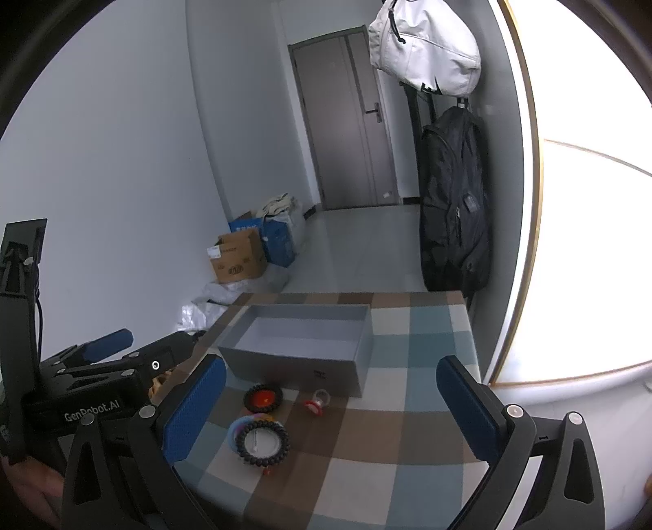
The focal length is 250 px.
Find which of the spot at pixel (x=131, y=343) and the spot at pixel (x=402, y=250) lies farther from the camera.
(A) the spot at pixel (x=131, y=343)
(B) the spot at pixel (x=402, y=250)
(B) the spot at pixel (x=402, y=250)
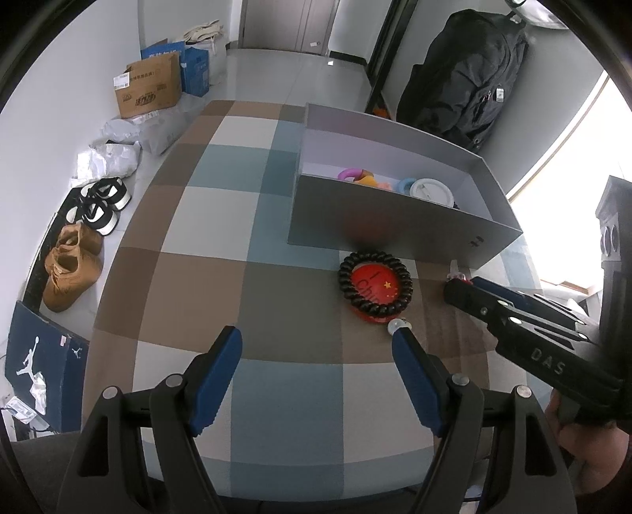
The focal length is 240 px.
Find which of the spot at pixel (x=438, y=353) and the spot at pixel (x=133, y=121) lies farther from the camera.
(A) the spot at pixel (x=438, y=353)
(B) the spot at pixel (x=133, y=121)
(B) the spot at pixel (x=133, y=121)
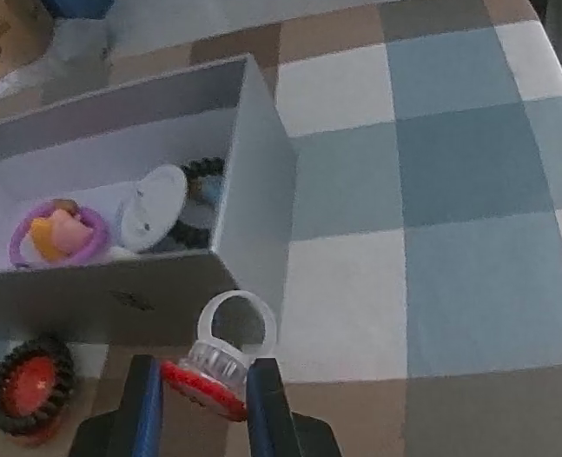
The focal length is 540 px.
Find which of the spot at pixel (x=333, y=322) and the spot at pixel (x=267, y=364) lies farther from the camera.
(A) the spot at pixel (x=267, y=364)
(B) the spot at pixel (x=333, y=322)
(B) the spot at pixel (x=333, y=322)
